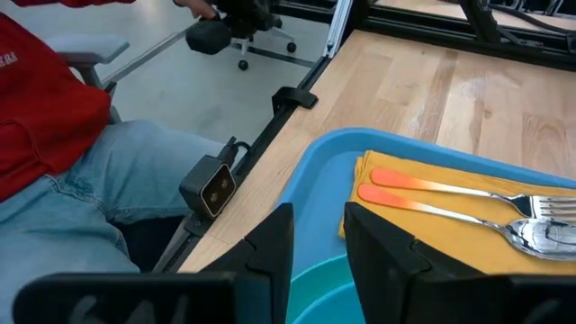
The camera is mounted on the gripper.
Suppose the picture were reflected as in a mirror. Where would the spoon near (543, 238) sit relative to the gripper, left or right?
left
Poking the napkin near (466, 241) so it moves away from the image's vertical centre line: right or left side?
left
